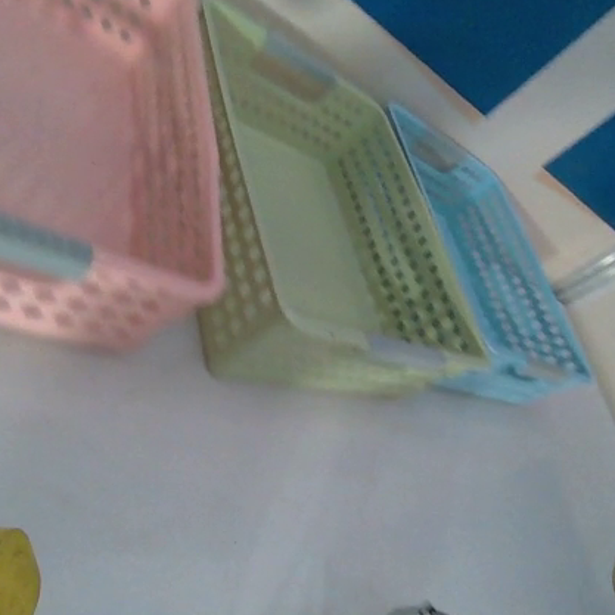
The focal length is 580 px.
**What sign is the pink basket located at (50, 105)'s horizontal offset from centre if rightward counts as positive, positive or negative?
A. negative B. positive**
A

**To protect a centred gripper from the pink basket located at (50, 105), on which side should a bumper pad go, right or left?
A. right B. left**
B

